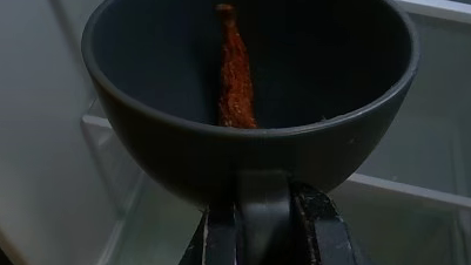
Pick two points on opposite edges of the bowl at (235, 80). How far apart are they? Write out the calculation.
Physical size ≈ 7.9 cm
Edges: (99, 95), (418, 60)
Apparent size = √((418 - 99)² + (95 - 60)²) = 321 px
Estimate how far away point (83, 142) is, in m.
0.473
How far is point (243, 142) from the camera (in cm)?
10.0
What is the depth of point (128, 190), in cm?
65.1
